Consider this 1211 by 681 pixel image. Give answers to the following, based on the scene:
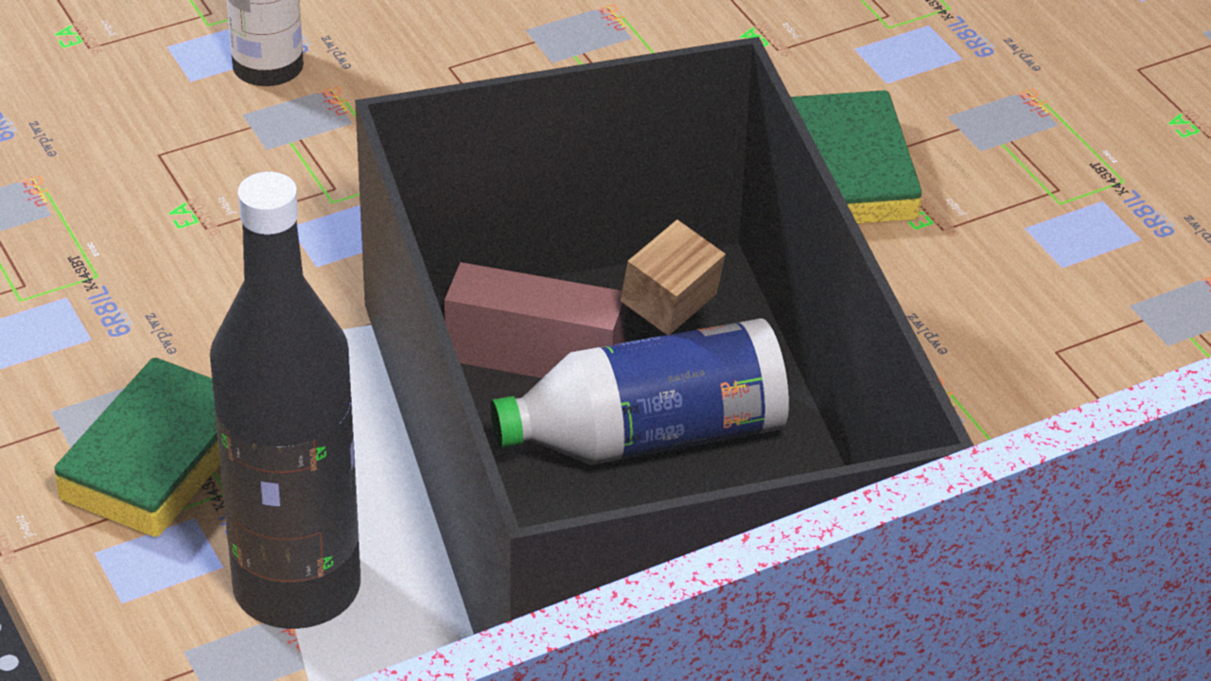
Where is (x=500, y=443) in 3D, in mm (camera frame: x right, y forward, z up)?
(-63, 1785, -62)

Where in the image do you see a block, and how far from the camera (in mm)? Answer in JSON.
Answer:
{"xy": [672, 277], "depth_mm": 1788}

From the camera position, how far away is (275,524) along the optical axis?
1655 millimetres

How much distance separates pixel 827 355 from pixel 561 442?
174 mm

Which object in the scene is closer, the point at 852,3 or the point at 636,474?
the point at 636,474

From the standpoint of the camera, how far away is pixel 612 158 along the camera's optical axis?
188.7 cm

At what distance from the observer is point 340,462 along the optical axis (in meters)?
1.65

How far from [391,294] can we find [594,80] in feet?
0.61

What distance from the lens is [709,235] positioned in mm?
1956

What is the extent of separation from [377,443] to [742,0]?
1.724 feet

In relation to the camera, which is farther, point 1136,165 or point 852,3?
point 852,3

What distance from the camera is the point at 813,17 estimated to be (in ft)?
7.08

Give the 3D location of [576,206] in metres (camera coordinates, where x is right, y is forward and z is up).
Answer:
(-0.019, 1.906, 0.086)

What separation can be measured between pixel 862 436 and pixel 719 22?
1.587 feet

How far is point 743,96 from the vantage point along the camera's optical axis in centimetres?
188.2

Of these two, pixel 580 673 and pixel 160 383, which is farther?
pixel 160 383

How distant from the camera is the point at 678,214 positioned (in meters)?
1.94

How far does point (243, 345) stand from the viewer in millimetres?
1583
